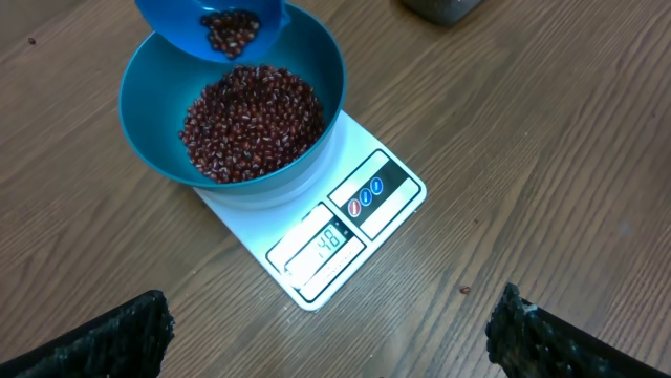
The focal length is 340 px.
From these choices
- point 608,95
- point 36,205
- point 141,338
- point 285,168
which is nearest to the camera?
point 141,338

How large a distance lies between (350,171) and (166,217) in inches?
7.03

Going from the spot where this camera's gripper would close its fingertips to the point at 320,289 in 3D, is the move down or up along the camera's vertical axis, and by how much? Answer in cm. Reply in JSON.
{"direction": "down", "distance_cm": 4.7}

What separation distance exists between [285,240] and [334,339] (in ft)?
0.296

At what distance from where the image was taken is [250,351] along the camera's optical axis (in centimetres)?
27.6

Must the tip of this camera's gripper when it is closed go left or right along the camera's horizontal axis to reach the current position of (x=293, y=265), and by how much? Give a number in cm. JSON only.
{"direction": "left", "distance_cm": 3.6}

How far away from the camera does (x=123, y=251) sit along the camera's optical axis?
0.308 metres

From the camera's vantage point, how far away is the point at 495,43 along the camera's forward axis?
1.252 feet

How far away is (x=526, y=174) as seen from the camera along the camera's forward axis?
0.325 m

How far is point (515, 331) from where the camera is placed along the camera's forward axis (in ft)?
0.283

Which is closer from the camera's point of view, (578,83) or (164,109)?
(164,109)

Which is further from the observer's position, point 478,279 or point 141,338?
point 478,279

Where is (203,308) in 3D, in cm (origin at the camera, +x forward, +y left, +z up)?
(28.9, 11.4, -10.0)

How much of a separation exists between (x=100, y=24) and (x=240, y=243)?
1.097 ft

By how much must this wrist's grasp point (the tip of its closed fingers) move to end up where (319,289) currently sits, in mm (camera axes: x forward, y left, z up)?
(183, 14, -47)

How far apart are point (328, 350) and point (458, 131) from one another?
0.238m

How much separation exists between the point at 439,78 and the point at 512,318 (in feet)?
1.068

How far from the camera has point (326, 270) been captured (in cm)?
28.3

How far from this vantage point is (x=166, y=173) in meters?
0.220

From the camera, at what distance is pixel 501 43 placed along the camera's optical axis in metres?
0.382

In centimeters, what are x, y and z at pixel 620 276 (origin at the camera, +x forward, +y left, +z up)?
(29.1, -24.4, -7.5)

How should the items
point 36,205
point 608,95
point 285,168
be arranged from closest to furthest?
point 285,168 → point 36,205 → point 608,95

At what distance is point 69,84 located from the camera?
0.378 meters

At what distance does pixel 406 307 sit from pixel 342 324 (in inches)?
2.18

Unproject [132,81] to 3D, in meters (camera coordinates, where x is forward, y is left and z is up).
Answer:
(0.256, 0.155, 0.082)

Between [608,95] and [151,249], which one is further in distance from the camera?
[608,95]

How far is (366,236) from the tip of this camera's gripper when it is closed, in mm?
199
